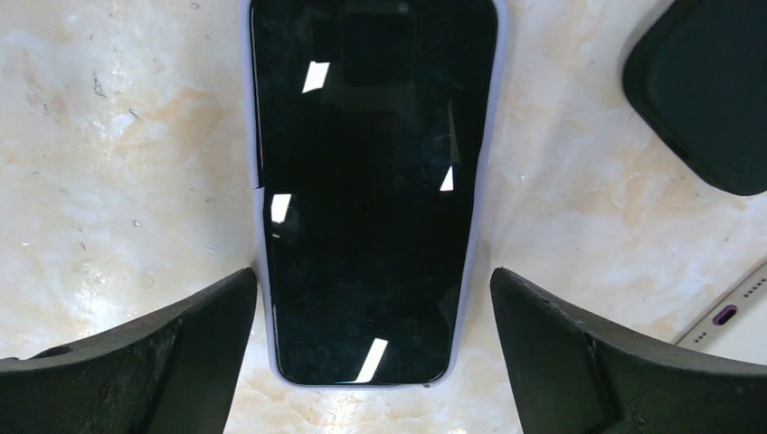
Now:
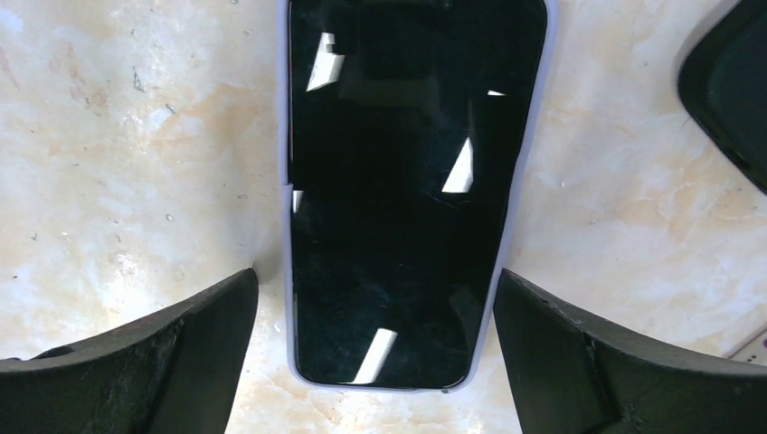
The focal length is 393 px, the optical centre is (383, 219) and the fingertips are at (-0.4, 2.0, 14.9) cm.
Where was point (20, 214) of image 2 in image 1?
out of view
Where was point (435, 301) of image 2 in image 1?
[412, 297]
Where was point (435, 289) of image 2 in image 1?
[410, 285]
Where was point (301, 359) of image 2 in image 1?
[283, 360]
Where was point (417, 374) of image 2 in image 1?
[398, 370]
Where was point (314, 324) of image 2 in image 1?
[294, 325]
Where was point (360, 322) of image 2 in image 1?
[339, 321]
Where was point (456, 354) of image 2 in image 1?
[435, 348]
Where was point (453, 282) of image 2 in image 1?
[427, 277]
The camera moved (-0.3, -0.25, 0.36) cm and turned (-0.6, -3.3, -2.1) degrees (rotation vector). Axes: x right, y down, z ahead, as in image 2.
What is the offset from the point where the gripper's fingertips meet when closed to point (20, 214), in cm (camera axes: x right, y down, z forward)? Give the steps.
Same point in image 1: out of view, so can't triangulate
Estimated depth: about 13.9 cm
Right of the camera: about -13.1 cm
Down from the camera: about -0.2 cm
Offset = (right, down, depth) - fingertips = (-13.1, -0.2, 13.9) - (-0.4, 2.0, 14.9) = (-12.7, -2.2, -1.0) cm
Is that point where the fingertips would close? no
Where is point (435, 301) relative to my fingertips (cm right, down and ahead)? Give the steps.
Same point in image 1: (412, 297)
Lens distortion: small
With the camera's turn undone = (412, 297) rotated by (0.6, 3.3, 2.1) degrees = (432, 295)
Shift in y = 295 - 301 = -6 px, too small to triangulate
Estimated depth: about 14.4 cm
Right of the camera = (x - centre x) * depth / focal length = (435 - 383) * 14.4 / 393 = 1.9 cm
Down from the camera = (y - centre y) * depth / focal length = (301 - 219) * 14.4 / 393 = 3.0 cm
Offset = (right, down, depth) - fingertips = (1.9, 3.0, 14.4) - (-0.4, 2.0, 14.9) = (2.3, 1.0, -0.5) cm
Is that point where the fingertips would close? maybe
